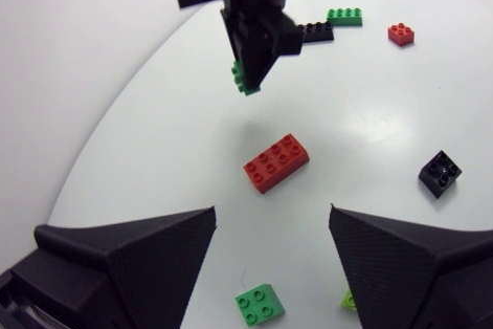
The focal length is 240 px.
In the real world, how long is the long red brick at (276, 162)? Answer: 0.062m
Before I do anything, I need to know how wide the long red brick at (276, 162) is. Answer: 0.037m
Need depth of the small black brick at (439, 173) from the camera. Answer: 0.178m
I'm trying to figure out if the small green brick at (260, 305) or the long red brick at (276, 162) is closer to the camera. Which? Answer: the small green brick
